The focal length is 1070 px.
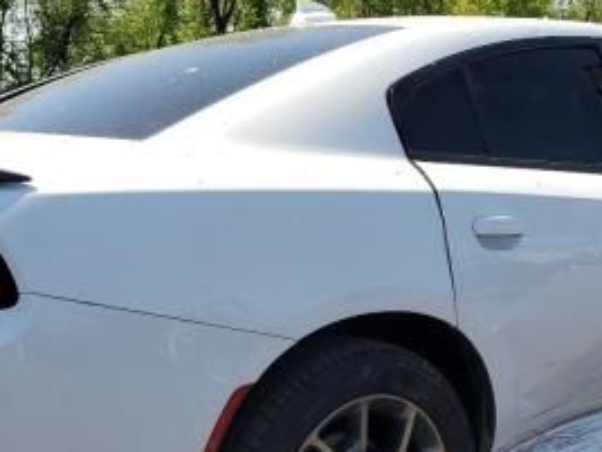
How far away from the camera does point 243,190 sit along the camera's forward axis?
2232mm

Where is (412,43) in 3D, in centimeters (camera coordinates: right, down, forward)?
(29, -46, 279)

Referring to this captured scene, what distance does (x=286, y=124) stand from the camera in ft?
8.11

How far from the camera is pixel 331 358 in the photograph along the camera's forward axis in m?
2.30

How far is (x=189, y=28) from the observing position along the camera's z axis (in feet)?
120

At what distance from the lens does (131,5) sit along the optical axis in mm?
37961

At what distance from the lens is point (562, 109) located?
3056 millimetres

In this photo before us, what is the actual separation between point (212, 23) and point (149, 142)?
103 feet

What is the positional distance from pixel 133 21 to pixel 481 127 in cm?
3656

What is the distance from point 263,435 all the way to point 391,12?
137 ft

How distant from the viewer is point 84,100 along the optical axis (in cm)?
294

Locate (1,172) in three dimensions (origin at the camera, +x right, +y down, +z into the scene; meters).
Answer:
(-0.56, -0.10, 2.03)

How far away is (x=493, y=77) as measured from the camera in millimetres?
2912

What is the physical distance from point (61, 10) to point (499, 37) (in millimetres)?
35180

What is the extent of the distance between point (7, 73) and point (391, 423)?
3645cm

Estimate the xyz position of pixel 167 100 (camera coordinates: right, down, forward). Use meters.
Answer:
(-0.33, -0.31, 2.66)

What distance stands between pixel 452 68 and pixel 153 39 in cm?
3700

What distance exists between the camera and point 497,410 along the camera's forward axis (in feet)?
8.66
